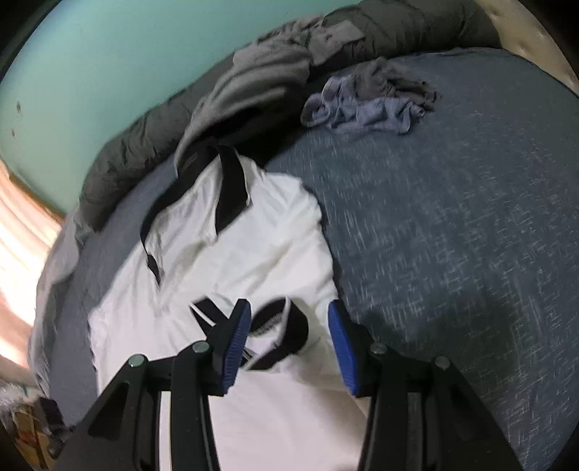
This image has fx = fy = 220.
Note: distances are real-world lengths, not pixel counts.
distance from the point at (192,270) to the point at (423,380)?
From the point at (192,270) to the point at (423,380) it is 26.5 cm.
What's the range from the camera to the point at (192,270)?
The camera sees the point at (192,270) at a depth of 26.2 cm.
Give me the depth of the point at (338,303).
In this image, the depth of the point at (338,303) is roughly 11.4 cm.
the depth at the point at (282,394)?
The point at (282,394) sits 14.5 cm from the camera.
